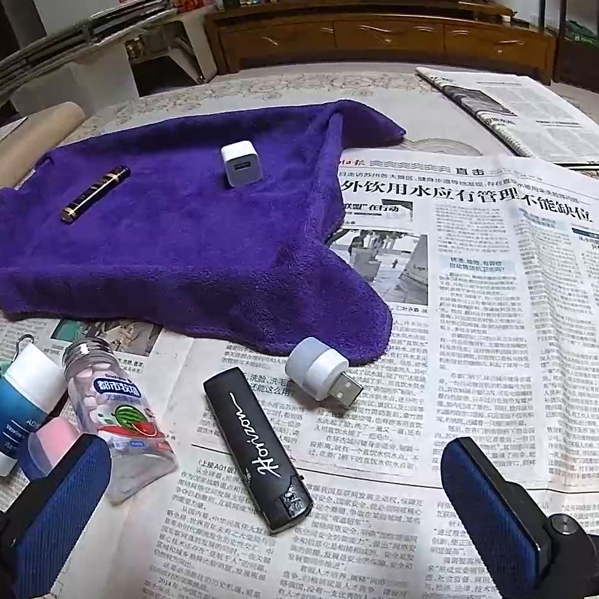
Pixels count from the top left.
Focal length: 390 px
### Which way, left or right, should the view swing so the shot moves off the black lighter at [257, 450] and onto the dark gold-banded tube at [96, 192]?
Left

### Pulling a string tight with the blue-and-white tube at [13, 409] as the anchor and the folded newspaper at [527, 118] as the far end, which way does it stretch in the image, left or right?
Right

### If the robot turns its camera a little to the left, does the purple towel at [174, 238] move toward the middle of the view?
Yes

### Suppose a depth sensor's output is colored so far things are bright and near things are dark. Which of the blue-and-white tube at [13, 409] or the white charger cube at [242, 164] shows up brighter?
The white charger cube

### To touch the black lighter at [257, 450], would the camera have to travel farther than the folded newspaper at [527, 118] is from it?
No

### A pointer held at the small USB lamp at [322, 368] should indicate the dark gold-banded tube at [96, 192]. Which way in the image does it aim horizontally, left or right?
Left

